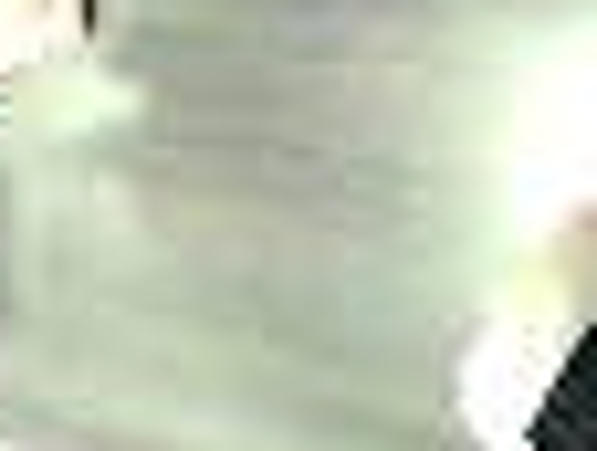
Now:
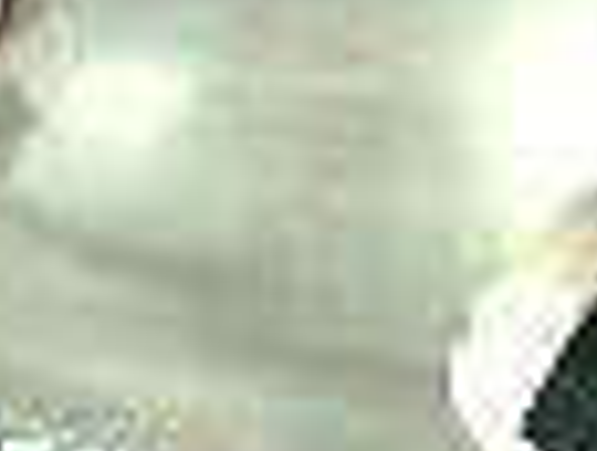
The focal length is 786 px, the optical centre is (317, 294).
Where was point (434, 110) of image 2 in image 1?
[498, 175]
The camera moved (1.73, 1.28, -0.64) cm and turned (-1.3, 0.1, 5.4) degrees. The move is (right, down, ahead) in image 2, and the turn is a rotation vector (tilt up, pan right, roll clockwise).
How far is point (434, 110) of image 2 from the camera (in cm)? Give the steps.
In image 1: (498, 175)
Lens distortion: small
Corrected for the turn = (498, 175) rotated by (1.3, -0.1, -5.4) degrees = (484, 140)
Shift in x = 484 - 434 = 50 px
Pixels from centre = 484 - 317 = 167 px
Depth = (focal length · move right - pixels from centre · move ahead) / shift = (786 · 1.73 - 167 · (-0.64)) / 50 = (1359.78 - (-106.88)) / 50 = 1466.66 / 50 = 29.3 cm
